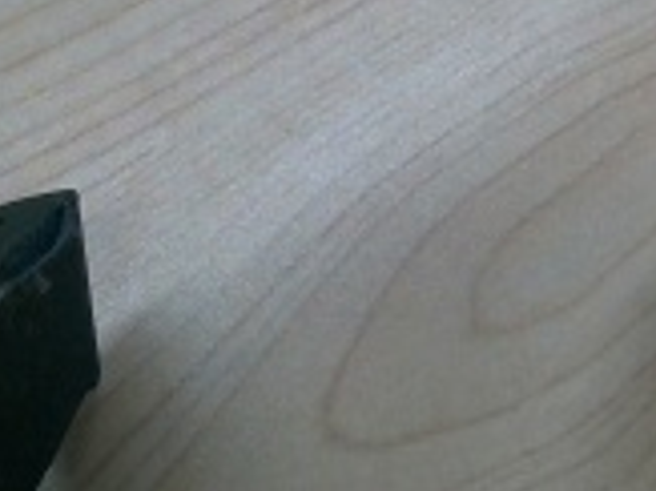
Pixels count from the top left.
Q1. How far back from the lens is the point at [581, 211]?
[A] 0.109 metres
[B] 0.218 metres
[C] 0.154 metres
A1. [A] 0.109 metres

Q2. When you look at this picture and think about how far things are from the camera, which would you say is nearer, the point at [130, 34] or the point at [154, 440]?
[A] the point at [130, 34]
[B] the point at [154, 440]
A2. [B] the point at [154, 440]

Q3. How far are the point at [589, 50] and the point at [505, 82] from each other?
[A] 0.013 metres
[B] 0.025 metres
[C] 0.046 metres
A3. [A] 0.013 metres

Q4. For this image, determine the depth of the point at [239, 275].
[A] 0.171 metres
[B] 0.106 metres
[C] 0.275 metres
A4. [B] 0.106 metres

